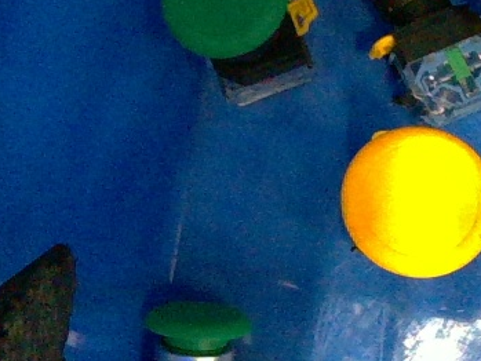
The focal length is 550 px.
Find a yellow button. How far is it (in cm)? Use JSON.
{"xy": [419, 203], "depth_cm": 13.9}
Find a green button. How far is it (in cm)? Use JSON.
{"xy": [199, 336], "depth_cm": 18.2}
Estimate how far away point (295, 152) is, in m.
0.216
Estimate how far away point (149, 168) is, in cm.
22.0
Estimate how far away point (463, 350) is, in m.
0.197
